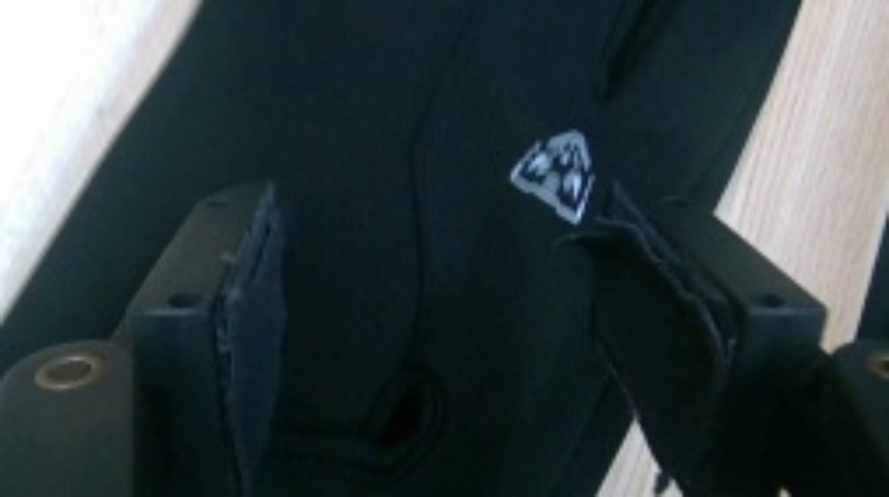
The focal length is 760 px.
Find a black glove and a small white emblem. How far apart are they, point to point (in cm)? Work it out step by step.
Black glove: pixel (488, 61), depth ≈ 14.6 cm
Small white emblem: pixel (554, 166), depth ≈ 14.0 cm
Offset across the image ≈ 2.4 cm
Depth offset = 14.6 - 14.0 = 0.6 cm
Distance = sqrt(offset across the image^2 + depth offset^2) = sqrt(2.4^2 + 0.6^2) = 2.5 cm
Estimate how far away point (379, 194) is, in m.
0.13
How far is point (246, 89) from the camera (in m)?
0.14
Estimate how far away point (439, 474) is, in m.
0.11
